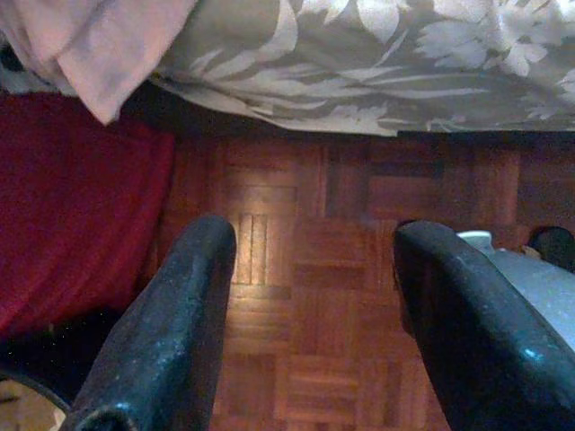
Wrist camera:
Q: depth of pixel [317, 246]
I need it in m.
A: 0.669 metres
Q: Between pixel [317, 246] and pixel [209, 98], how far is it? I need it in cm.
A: 38.2 centimetres
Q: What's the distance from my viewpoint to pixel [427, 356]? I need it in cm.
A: 8.4 centimetres
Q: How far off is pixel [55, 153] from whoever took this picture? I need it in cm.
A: 39.7 centimetres
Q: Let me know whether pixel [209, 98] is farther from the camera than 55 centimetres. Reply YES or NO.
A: NO
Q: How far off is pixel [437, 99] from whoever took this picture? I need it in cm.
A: 32.6 centimetres
